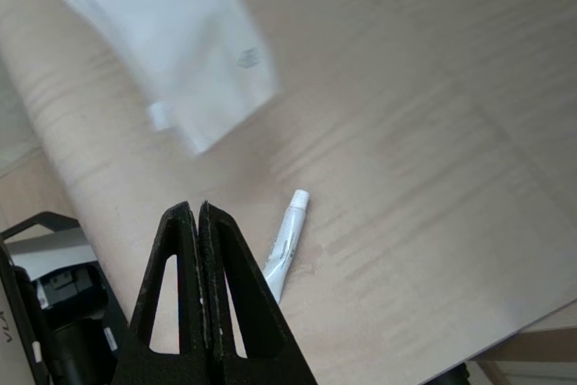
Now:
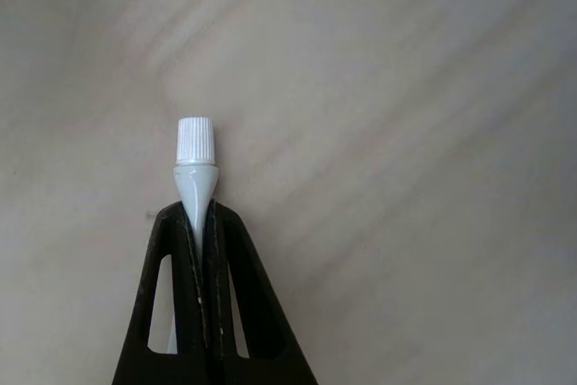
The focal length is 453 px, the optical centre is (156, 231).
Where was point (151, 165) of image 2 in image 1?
[278, 217]
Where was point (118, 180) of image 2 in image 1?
[263, 222]
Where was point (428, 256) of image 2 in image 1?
[401, 268]
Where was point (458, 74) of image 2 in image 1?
[412, 194]
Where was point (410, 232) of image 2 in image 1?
[392, 256]
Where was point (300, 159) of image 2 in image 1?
[343, 221]
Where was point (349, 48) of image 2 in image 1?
[365, 180]
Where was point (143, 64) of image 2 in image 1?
[278, 179]
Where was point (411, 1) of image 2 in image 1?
[392, 166]
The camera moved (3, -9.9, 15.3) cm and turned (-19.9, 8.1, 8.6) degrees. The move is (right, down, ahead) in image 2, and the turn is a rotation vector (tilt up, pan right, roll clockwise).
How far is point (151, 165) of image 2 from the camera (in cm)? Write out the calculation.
Same point in image 1: (278, 217)
Lens distortion: small
Without the rotation = (278, 217) rotated by (19.9, -8.1, -8.6) degrees = (202, 39)
Parallax in y = 39 - 165 = -126 px
Pixels from centre = 39 - 231 = -192 px
Depth = (focal length * move down - pixels from centre * move ahead) / parallax = (453 * (-9.9) - (-192) * 15.3) / (-126) = (-4484.7 - (-2937.6)) / (-126) = -1547.1 / (-126) = 12.3 cm
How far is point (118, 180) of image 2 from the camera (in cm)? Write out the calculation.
Same point in image 1: (263, 222)
Lens distortion: small
Without the rotation = (263, 222) rotated by (19.9, -8.1, -8.6) degrees = (187, 47)
Parallax in y = 47 - 180 = -133 px
Pixels from centre = 47 - 231 = -184 px
Depth = (focal length * move down - pixels from centre * move ahead) / parallax = (453 * (-9.9) - (-184) * 15.3) / (-133) = (-4484.7 - (-2815.2)) / (-133) = -1669.5 / (-133) = 12.6 cm
